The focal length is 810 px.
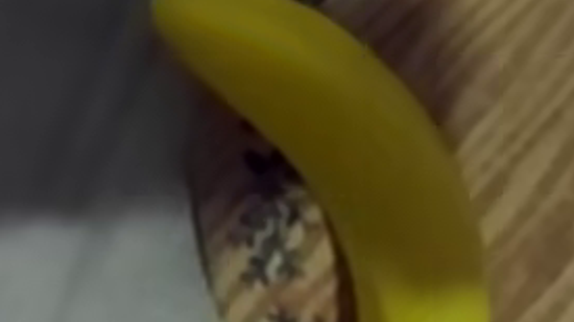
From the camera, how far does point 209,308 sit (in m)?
0.242

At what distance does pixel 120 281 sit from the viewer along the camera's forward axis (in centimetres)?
23.7

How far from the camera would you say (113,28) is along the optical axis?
0.211 metres

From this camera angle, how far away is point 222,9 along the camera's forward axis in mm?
183

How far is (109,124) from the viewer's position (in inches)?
8.65

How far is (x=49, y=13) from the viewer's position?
0.208 meters

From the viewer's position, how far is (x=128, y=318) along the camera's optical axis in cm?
24.1

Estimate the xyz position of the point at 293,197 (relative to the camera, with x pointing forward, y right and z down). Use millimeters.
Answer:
(212, 2, 10)

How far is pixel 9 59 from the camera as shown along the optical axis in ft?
0.693

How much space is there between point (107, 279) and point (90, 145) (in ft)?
0.137

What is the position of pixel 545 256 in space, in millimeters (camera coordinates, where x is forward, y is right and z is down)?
(226, 75, 28)

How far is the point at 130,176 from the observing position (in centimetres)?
22.5

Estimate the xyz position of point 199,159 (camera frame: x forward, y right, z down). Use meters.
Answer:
(0.213, -0.023, 0.000)
